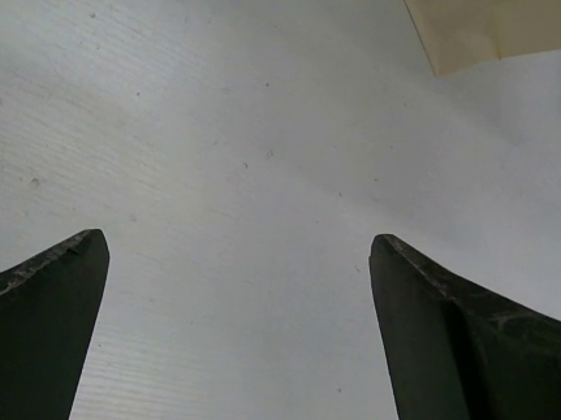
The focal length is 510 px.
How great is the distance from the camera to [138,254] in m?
0.280

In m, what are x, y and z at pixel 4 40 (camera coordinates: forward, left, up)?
(0.237, 0.134, 0.082)

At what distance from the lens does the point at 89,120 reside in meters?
0.263

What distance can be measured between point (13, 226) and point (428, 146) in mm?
317

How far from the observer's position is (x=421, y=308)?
0.106 m

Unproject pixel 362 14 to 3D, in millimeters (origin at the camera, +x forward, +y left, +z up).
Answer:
(378, -61, 146)

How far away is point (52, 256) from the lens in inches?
4.56

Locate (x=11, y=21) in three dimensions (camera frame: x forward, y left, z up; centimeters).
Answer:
(23.9, 13.2, 9.3)

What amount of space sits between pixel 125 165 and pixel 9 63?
0.076m

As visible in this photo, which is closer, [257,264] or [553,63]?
[257,264]

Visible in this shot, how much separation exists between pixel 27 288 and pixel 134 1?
0.223 meters

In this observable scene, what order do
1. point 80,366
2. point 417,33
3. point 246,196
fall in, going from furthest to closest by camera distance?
point 417,33 > point 246,196 > point 80,366

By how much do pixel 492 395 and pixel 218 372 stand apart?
10.11 inches

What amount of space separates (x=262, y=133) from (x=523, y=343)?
0.885 feet

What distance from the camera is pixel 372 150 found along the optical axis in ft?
1.267

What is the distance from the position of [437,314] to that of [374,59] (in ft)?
1.056

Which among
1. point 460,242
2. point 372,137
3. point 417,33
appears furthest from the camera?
point 460,242

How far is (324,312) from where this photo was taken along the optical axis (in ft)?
1.183

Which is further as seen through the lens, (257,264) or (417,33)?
(417,33)

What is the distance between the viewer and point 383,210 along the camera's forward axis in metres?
0.394

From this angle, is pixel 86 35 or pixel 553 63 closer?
pixel 86 35

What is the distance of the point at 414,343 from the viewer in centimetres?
11.1

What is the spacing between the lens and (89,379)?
26.6 centimetres
